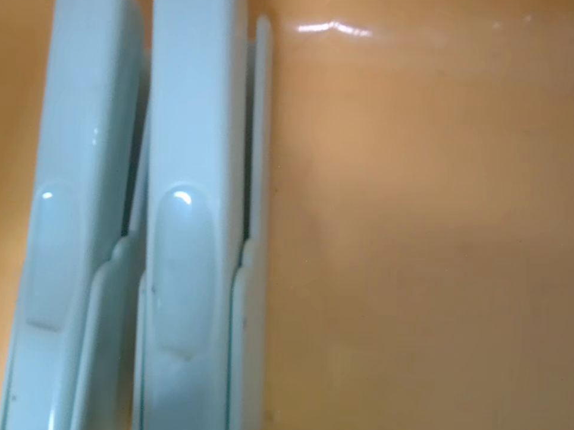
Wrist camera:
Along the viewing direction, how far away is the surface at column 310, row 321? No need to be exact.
That's 12 cm.
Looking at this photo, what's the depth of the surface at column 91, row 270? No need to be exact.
I'd estimate 9 cm.
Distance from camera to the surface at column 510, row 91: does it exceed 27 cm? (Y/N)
N.
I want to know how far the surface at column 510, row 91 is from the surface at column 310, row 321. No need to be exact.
Estimated: 8 cm.
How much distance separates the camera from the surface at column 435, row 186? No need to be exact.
It's roughly 12 cm from the lens.
